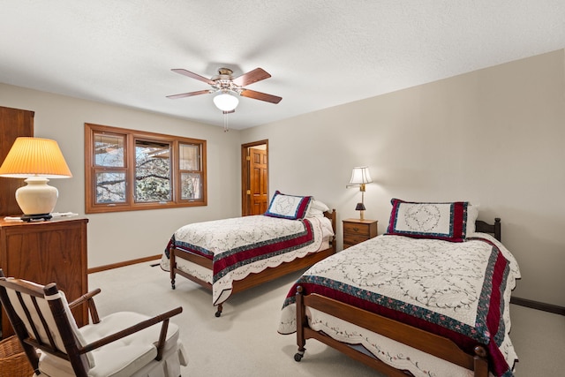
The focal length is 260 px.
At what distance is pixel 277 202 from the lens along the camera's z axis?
413cm

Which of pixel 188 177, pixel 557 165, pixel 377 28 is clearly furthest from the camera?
pixel 188 177

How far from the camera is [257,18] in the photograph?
1977 millimetres

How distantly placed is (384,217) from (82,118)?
179 inches

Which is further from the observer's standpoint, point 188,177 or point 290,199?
point 188,177

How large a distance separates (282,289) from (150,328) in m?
1.91

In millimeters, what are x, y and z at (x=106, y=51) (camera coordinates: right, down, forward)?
(-1651, -1282, 2430)

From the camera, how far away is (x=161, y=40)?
2236 millimetres

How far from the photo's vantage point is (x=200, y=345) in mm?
2080

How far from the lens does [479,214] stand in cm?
292

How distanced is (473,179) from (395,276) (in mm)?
2075

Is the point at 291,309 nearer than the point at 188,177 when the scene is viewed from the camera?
Yes

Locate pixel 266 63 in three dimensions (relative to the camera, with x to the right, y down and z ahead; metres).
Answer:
(-0.17, -1.30, 2.68)

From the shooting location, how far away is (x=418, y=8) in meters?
1.89

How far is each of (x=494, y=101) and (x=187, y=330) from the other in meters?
3.89

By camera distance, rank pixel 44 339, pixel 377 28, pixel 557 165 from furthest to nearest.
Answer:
pixel 557 165 > pixel 377 28 > pixel 44 339

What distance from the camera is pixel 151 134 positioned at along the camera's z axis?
4.45 metres

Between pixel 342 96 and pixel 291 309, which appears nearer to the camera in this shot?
pixel 291 309

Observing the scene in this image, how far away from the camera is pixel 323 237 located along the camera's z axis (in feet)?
12.5

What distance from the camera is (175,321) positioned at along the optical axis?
2430 mm

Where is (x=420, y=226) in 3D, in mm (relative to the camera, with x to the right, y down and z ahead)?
(1463, 402, 2746)

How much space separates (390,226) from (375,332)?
5.45 ft

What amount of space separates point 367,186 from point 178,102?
3.09 metres
